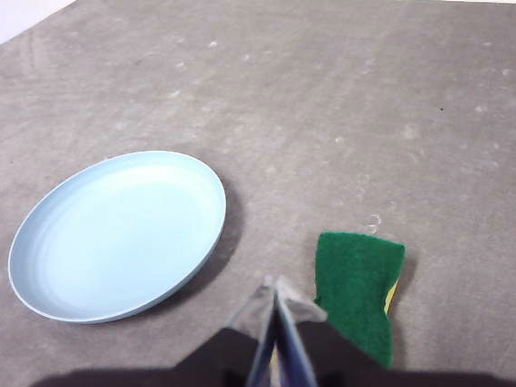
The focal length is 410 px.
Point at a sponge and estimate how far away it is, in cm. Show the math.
Location: (358, 266)
Edge pixels: (317, 293), (389, 302)
Size in the image = sqrt((389 - 317)^2 + (302 - 293)^2) = 73 px
Physical size: about 5.2 cm
Distance = focal length * physical size / size in the image = 410 * 5.2 / 73 = 29.2 cm
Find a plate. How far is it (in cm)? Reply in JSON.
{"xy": [124, 232], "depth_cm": 39.7}
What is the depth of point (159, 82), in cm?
59.9
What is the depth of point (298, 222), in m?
0.39
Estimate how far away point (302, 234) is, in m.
0.38
